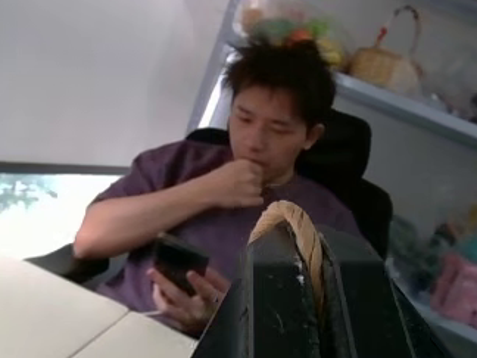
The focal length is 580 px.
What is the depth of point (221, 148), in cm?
112.2
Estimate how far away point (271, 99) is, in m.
1.008
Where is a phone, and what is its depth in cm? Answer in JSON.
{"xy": [177, 258], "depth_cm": 86.9}
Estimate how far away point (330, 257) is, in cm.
8.1
